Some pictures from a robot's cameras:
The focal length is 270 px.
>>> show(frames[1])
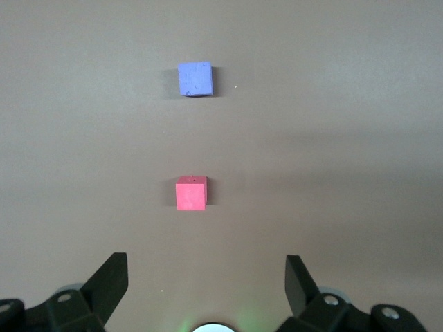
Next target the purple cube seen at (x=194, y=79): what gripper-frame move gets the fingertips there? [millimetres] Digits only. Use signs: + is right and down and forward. -45, -202, 365
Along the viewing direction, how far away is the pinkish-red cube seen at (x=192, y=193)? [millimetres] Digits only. 562
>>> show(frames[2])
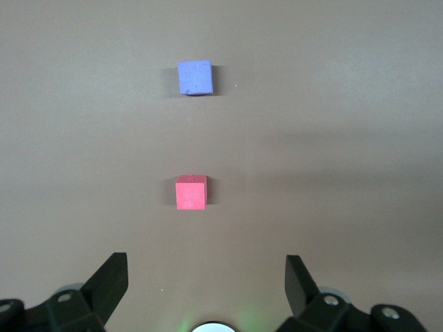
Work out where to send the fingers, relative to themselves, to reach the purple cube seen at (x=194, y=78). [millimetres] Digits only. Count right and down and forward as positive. -46, -204, 363
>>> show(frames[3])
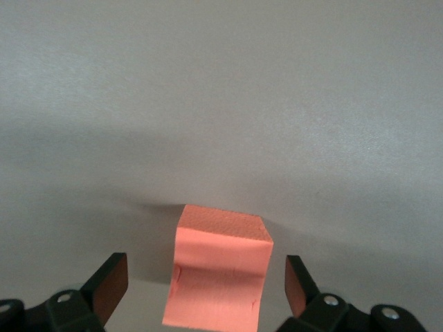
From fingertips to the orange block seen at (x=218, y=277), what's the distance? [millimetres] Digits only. 20
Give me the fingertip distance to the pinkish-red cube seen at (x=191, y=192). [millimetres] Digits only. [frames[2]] 400
